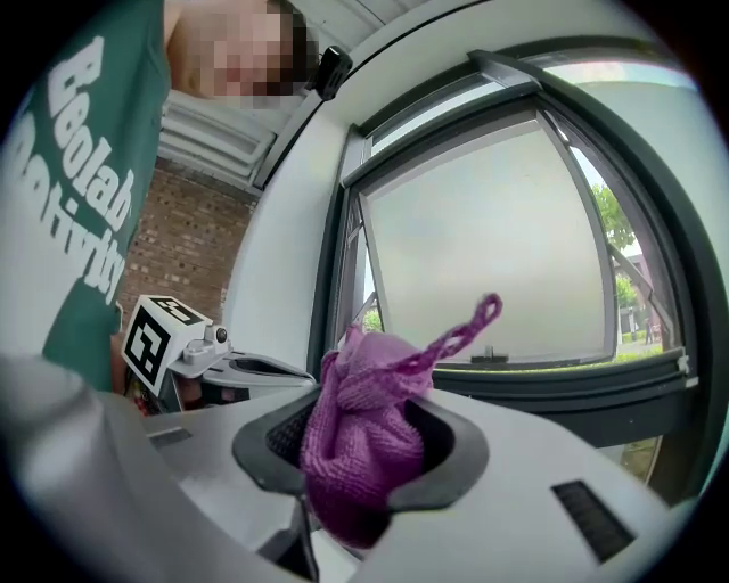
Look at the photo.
### Looking at this photo, is the spot at pixel [365, 413] or the spot at pixel [417, 218] farther from where the picture was taken?
the spot at pixel [417, 218]

### Looking at this photo, is the spot at pixel [415, 448] or the spot at pixel [313, 212] farther from where the picture was taken?
the spot at pixel [313, 212]

### Looking at this photo, is the spot at pixel [317, 409] or the spot at pixel [312, 221] farther from where the picture was taken?
the spot at pixel [312, 221]

### What's the camera's distance to the spot at pixel [355, 278] (cm)?
61.7cm

### Estimate the real-world distance between the spot at pixel [313, 212] and the spot at pixel [417, 218]. [cm]
37.3cm

### Next, the distance between the spot at pixel [355, 278] and the spot at pixel [312, 221]. [cm]
25.8cm

